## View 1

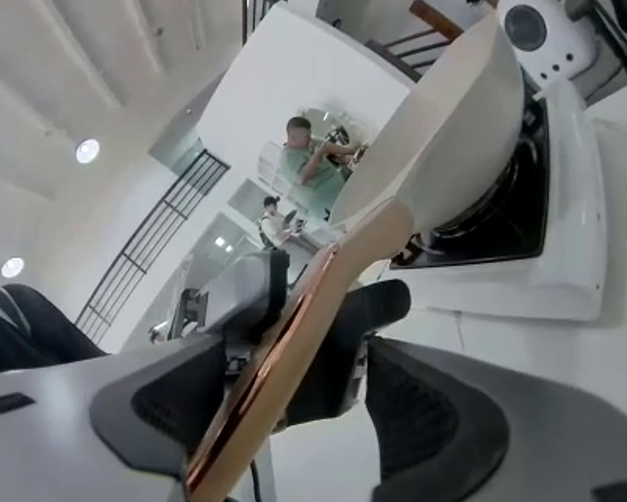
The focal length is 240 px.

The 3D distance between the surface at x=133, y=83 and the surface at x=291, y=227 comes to 5.76 m.
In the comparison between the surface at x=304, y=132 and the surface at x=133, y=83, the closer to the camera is the surface at x=304, y=132.
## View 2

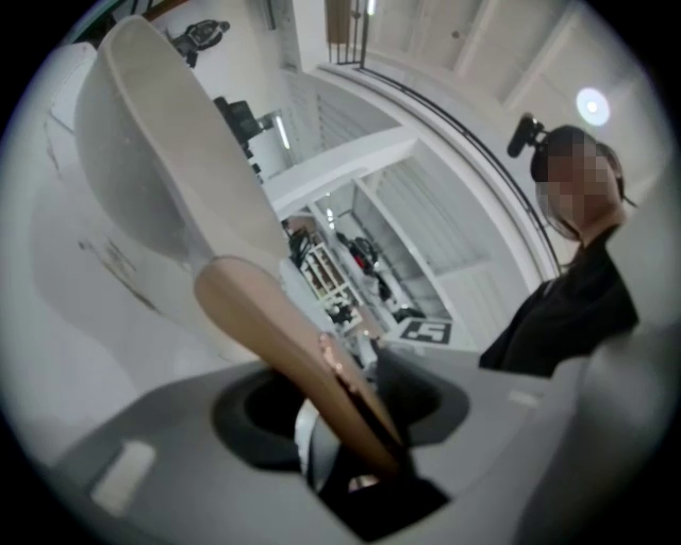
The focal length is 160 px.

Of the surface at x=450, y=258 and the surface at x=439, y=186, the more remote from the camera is the surface at x=450, y=258.
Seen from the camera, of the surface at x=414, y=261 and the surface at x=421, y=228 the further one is the surface at x=421, y=228.
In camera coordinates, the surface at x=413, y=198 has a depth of 2.09 m.
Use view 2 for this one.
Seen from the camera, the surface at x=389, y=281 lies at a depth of 1.09 m.
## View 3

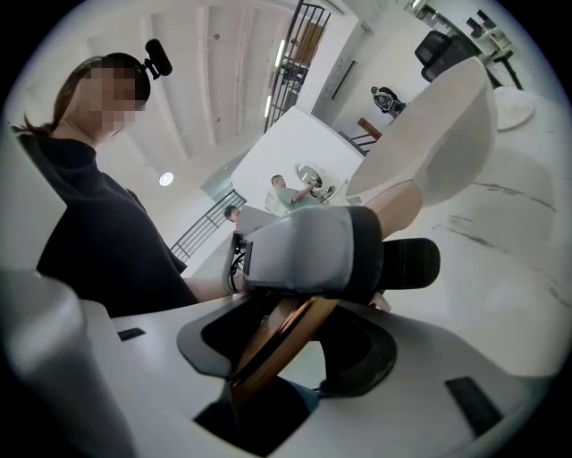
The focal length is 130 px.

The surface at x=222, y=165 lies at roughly 5.61 m from the camera.
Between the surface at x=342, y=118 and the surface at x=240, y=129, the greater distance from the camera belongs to the surface at x=240, y=129.
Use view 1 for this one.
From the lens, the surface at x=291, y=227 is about 3.54 m away.
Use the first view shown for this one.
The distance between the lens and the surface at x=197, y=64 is 4.96 m.
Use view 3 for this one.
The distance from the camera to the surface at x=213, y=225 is 4.69 m.
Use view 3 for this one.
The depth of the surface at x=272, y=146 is 2.36 m.
